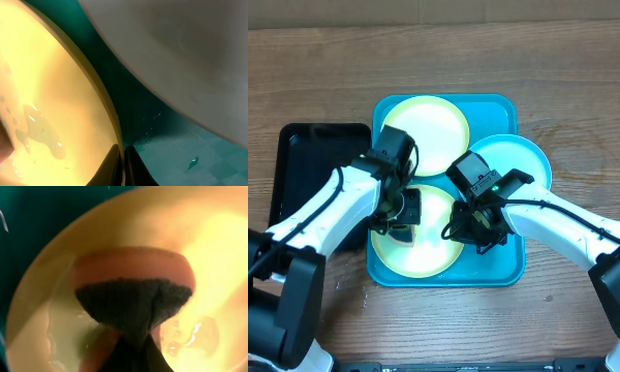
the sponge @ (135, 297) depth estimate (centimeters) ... 8.3
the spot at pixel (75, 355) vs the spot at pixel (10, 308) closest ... spot at pixel (10, 308)
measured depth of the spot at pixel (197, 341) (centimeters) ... 12.5
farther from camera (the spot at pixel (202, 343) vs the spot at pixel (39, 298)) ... spot at pixel (202, 343)
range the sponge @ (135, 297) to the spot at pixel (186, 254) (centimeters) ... 4.1
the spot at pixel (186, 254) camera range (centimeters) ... 9.6
